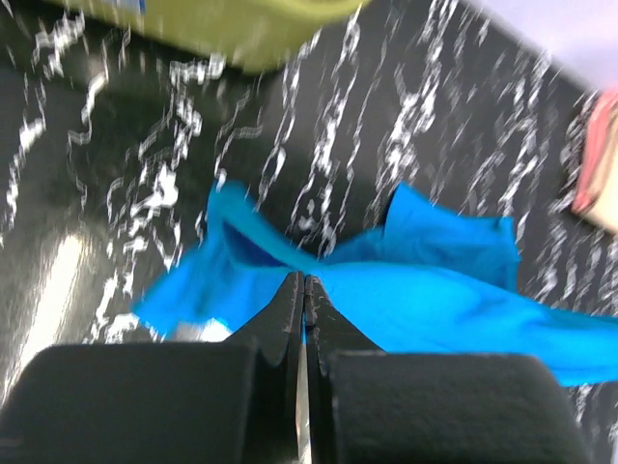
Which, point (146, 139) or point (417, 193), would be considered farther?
point (417, 193)

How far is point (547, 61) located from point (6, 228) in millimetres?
784

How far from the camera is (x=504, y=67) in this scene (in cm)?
58.7

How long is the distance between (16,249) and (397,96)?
464 mm

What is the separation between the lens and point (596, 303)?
2.201ft

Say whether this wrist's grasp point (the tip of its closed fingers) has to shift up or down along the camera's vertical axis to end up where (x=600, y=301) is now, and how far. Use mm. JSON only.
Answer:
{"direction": "down", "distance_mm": 99}

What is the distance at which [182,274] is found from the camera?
1.282 feet

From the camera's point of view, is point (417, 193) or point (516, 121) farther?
point (516, 121)

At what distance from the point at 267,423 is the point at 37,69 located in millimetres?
423

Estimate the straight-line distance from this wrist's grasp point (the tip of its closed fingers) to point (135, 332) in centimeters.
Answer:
29.5

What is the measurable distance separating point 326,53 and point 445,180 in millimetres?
237

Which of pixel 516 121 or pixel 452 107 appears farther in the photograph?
pixel 516 121

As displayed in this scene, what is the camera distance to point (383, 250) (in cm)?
47.7

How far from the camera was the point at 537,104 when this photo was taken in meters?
0.615

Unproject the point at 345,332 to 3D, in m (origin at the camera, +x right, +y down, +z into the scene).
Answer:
(0.008, 0.023, 0.089)

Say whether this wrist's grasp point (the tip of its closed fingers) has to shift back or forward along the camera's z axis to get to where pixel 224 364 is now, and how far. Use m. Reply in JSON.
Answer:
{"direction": "back", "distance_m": 0.115}

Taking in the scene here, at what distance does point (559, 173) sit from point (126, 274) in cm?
67.8

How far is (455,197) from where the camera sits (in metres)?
0.542

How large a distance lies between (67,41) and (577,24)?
662 mm

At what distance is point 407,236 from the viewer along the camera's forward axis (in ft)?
1.623

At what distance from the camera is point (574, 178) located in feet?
2.131

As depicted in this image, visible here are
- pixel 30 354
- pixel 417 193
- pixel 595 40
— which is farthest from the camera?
pixel 595 40

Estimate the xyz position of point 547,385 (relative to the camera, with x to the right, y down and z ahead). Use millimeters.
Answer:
(21, 13, 33)

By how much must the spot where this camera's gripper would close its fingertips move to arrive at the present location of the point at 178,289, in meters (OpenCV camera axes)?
(-0.135, 0.036, 0.239)

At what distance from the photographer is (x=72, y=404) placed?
0.032 m

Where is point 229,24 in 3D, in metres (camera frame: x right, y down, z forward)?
(-0.068, -0.176, 0.312)

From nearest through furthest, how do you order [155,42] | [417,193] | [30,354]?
1. [30,354]
2. [155,42]
3. [417,193]
